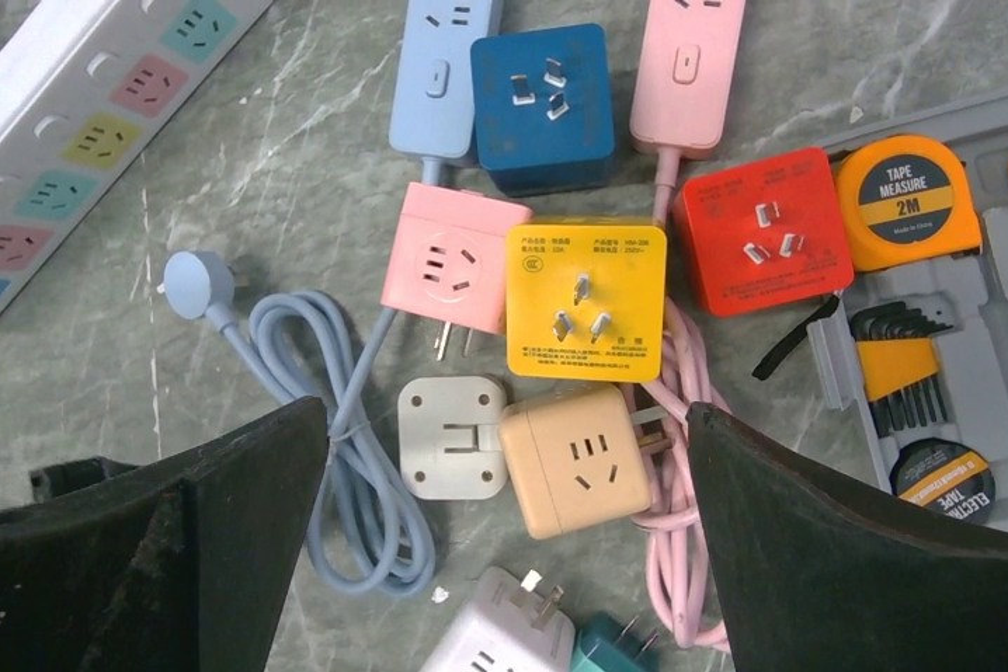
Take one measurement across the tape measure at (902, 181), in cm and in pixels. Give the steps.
Physical size ≈ 5.7 cm
Edges: (892, 136), (920, 259)
Apparent size = √((920 − 892)² + (259 − 136)²) = 126 px
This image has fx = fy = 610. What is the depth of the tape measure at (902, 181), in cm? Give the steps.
Distance from the camera = focal length × physical size ÷ apparent size = 610 × 5.7 ÷ 126 = 27.6 cm
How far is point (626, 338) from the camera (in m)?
0.230
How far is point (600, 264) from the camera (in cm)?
22.5
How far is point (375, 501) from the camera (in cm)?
34.3
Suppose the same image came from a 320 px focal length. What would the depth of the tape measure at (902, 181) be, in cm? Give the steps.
Distance from the camera = focal length × physical size ÷ apparent size = 320 × 5.7 ÷ 126 = 14.5 cm
